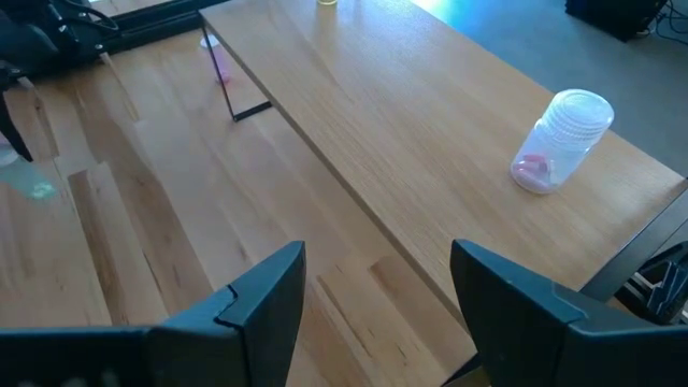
Prompt: Left of the end effector or right of it, where's the white cap seen at (578, 114)?
Response: Right

Prompt: Along the gripper's pointing direction, would the white cap seen at (578, 114) lie beyond a 5 centimetres advance? True or false?
Response: True

Prompt: For the tool to point directly at the white cap seen at (578, 114), does it move up or down in the camera picture?
Response: Up

